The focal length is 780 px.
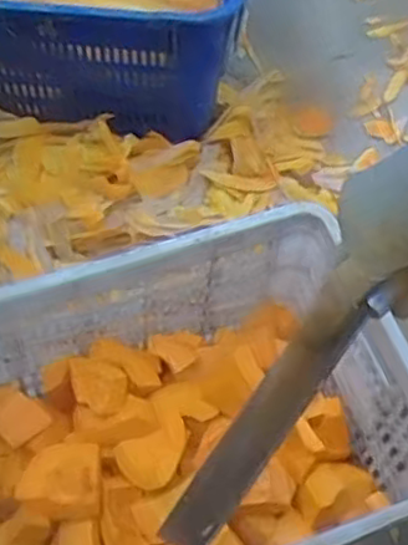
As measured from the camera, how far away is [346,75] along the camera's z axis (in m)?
1.30

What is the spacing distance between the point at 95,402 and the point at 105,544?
0.474ft

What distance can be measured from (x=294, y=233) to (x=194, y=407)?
8.93 inches

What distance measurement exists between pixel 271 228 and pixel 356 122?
1.520 feet

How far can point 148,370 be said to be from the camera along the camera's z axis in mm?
931

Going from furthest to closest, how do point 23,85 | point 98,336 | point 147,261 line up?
point 23,85, point 98,336, point 147,261

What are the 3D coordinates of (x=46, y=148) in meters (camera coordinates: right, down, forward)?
(-0.226, -0.178, 1.111)

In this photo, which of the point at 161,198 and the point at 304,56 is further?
the point at 304,56

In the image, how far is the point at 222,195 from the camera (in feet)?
3.68

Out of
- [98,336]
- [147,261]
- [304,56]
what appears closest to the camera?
[147,261]

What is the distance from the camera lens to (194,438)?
893 mm

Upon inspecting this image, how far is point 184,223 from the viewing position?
109.8cm

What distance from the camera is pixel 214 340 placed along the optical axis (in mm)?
1010

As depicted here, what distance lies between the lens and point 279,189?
114.1 centimetres

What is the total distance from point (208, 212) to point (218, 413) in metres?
0.32

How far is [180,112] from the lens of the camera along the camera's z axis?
1.17 m

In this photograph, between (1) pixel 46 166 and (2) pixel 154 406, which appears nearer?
(2) pixel 154 406

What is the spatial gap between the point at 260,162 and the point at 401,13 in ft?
1.45

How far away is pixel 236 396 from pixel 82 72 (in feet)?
1.59

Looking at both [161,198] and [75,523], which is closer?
[75,523]

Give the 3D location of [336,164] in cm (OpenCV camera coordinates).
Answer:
(20.4, -16.6, 120.2)

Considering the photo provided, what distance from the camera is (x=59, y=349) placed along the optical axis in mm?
922

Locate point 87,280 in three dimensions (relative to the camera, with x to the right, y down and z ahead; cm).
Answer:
(-12.2, 0.8, 82.4)
